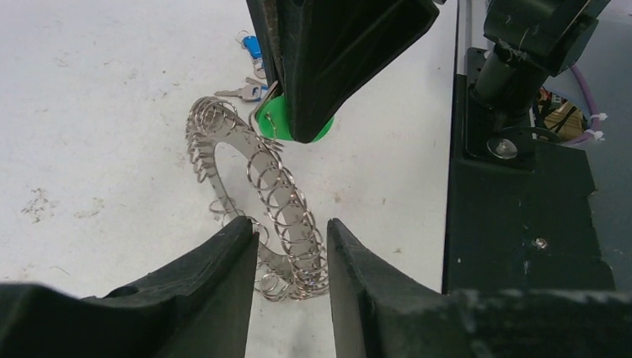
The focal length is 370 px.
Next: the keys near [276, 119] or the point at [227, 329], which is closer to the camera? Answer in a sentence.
From the camera's viewpoint, the closer of the keys near [276, 119] and the point at [227, 329] is the point at [227, 329].
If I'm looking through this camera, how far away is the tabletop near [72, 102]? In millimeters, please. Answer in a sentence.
The range from the camera to the tabletop near [72, 102] is 387 millimeters.
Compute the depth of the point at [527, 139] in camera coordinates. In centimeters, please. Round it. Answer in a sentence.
The camera sees the point at [527, 139] at a depth of 39 centimeters.
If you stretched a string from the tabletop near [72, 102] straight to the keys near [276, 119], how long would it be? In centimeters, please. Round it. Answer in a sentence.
The actual distance between the tabletop near [72, 102] and the keys near [276, 119] is close to 34 centimeters.
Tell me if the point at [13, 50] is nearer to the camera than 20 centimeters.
No.
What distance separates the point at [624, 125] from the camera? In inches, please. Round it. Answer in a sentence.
From where the picture was taken, the point at [624, 125] is about 17 inches away.
